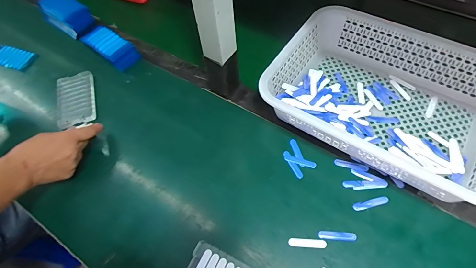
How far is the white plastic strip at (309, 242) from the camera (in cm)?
40.8
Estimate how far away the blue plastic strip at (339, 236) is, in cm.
41.1
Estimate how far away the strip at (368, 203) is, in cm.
42.9
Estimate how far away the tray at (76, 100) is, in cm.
56.2
